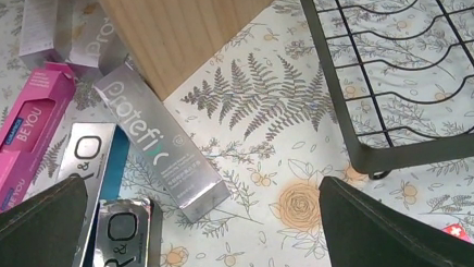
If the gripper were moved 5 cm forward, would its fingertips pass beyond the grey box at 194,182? no
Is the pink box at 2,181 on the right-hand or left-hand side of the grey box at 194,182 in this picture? left
